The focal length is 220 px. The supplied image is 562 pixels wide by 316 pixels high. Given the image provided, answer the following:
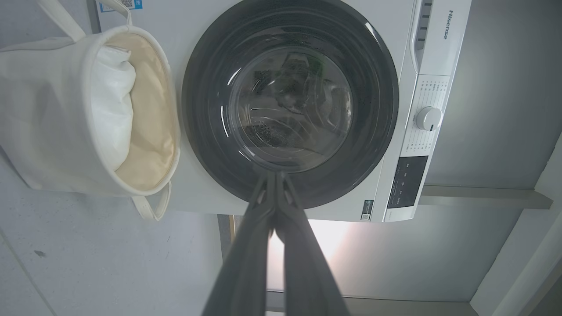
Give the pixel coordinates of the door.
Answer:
(377, 110)

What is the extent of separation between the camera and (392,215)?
1.845 feet

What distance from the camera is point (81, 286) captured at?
516 millimetres

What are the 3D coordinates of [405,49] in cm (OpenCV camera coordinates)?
(25.1, -20.5, 42.2)

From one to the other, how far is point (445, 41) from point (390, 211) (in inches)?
15.88

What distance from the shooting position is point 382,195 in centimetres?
54.5

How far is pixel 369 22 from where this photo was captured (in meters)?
0.404

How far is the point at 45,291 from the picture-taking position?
0.426 meters

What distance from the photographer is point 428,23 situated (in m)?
0.399

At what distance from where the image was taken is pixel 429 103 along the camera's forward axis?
45.1cm

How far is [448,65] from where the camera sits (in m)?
0.421

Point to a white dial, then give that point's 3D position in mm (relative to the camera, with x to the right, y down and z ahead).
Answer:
[428,118], at (318, -72, 452)

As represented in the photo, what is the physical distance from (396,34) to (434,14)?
75 millimetres

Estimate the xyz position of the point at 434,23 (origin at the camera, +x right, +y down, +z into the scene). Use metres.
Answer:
(0.298, -0.248, 0.398)
